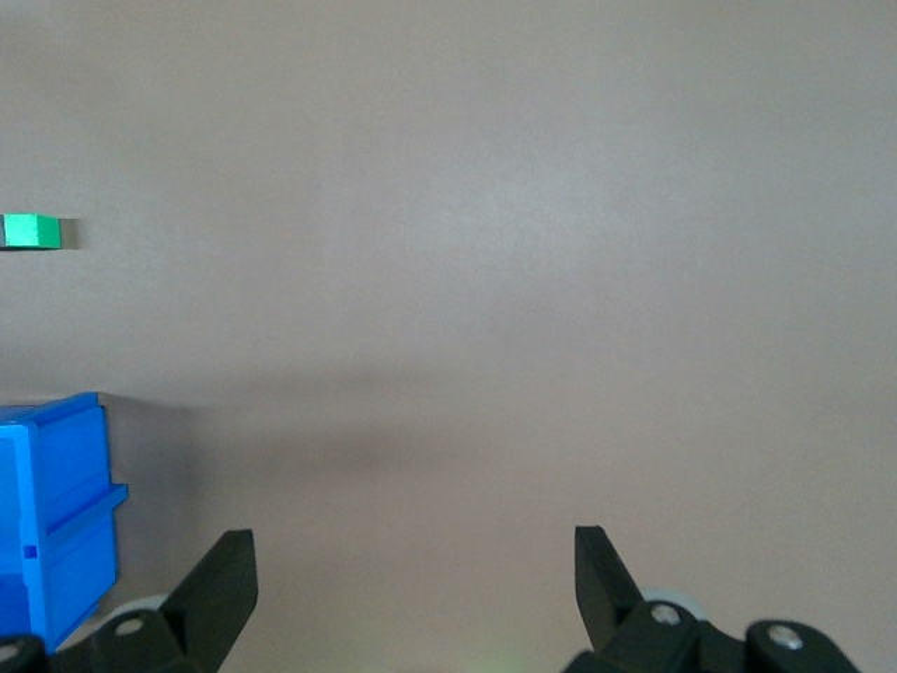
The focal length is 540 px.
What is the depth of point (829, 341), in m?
0.656
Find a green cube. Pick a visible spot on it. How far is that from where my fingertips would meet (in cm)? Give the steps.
Where the fingertips would meet: at (416, 536), depth ≈ 16.4 cm
Green cube: at (25, 230), depth ≈ 59.3 cm
Forward = object depth - fingertip depth = 59.3 - 16.4 = 42.9 cm
Right of the fingertips ≈ -46.0 cm
Down from the fingertips ≈ -17.9 cm
Total distance = √(forward² + right² + down²) = √(42.9² + (-46.0)² + (-17.9)²) = 65.4 cm
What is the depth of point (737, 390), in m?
0.661
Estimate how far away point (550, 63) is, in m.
0.616
